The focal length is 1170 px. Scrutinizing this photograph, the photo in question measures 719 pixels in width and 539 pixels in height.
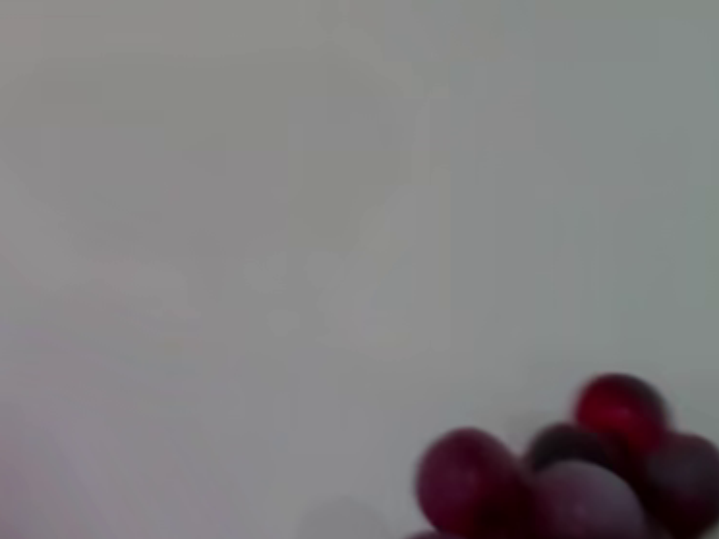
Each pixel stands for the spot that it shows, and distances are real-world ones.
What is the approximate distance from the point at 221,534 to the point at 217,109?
124 millimetres

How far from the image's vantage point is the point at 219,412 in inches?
10.73

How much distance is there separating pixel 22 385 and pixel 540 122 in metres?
0.149

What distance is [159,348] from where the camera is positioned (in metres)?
0.283

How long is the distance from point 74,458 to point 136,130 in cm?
9.9

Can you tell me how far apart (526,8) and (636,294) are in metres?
0.097

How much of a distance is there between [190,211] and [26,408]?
0.067 m

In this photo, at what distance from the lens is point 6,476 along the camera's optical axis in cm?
26.8

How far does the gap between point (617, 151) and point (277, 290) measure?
0.094 metres

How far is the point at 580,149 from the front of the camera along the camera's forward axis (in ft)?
1.003

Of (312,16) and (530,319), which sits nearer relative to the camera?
(530,319)

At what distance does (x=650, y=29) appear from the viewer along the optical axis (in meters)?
0.326

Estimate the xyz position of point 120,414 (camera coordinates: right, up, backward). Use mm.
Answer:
(-56, -34, -274)

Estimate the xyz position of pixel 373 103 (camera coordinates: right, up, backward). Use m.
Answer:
(0.004, 0.045, -0.320)

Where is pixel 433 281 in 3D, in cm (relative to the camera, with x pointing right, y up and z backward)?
(1.8, -0.3, -28.8)

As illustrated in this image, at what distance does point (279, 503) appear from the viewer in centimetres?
26.0

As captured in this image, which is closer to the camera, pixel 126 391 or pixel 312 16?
pixel 126 391

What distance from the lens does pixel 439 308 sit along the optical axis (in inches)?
11.17

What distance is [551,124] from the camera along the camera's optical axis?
311 mm

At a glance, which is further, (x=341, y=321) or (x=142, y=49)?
(x=142, y=49)

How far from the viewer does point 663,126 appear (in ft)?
1.010
